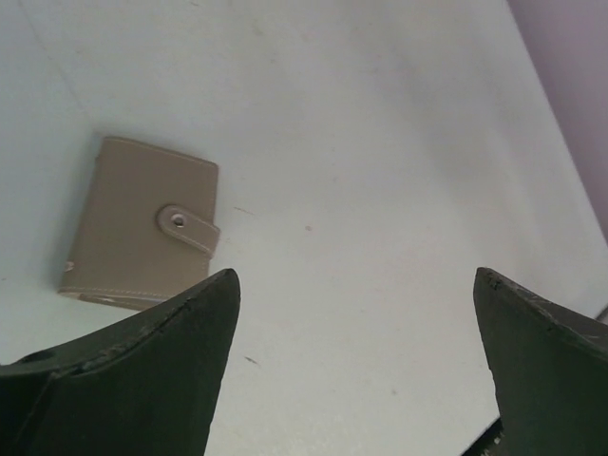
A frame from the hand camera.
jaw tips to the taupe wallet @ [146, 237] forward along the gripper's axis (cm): 8.1
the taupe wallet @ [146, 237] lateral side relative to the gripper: left
